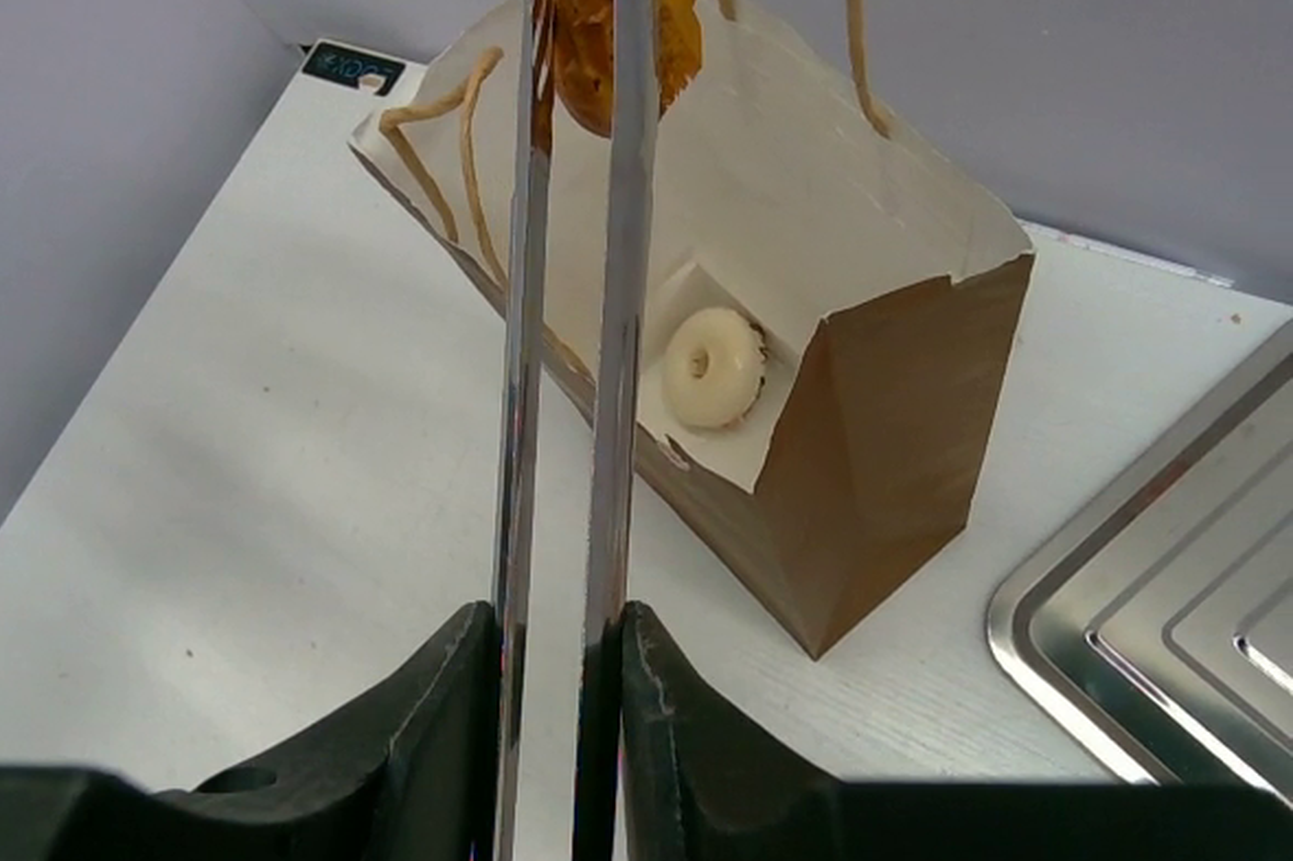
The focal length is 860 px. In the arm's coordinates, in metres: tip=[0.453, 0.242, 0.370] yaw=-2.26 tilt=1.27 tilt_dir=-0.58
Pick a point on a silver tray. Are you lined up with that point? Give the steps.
Silver tray: pixel (1145, 627)
Spot straight below the gripper: (794, 777)
Offset right in the image ≈ 0.177 m
Offset up in the image ≈ 0.067 m
Image right, in the arm's axes = (cos(yaw), sin(yaw)) = (cos(-2.26), sin(-2.26)) = (-0.636, -0.772)
Image up, in the arm's axes = (-sin(yaw), cos(yaw)) = (0.772, -0.636)
Move = offset right × image right + offset up × image up = 0.177 × (-0.636, -0.772) + 0.067 × (0.772, -0.636) = (-0.061, -0.179) m
New position = tip + move = (0.453, 0.242) + (-0.061, -0.179) = (0.392, 0.063) m
Length of the move = √((-0.061)² + (-0.179)²) = 0.189 m
Lined up (within 0.02 m)? 0.189 ≥ 0.02, so no
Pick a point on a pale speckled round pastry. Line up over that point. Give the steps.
Pale speckled round pastry: pixel (715, 358)
Spot straight below the gripper: (794, 777)
Offset right in the image ≈ -0.024 m
Offset up in the image ≈ 0.238 m
Image right, in the arm's axes = (cos(yaw), sin(yaw)) = (cos(-2.26), sin(-2.26)) = (-0.636, -0.772)
Image up, in the arm's axes = (-sin(yaw), cos(yaw)) = (0.772, -0.636)
Move = offset right × image right + offset up × image up = -0.024 × (-0.636, -0.772) + 0.238 × (0.772, -0.636) = (0.199, -0.133) m
New position = tip + move = (0.453, 0.242) + (0.199, -0.133) = (0.652, 0.109) m
Length of the move = √(0.199² + (-0.133)²) = 0.239 m
Lined up already (within 0.02 m)? 0.239 ≥ 0.02, so no
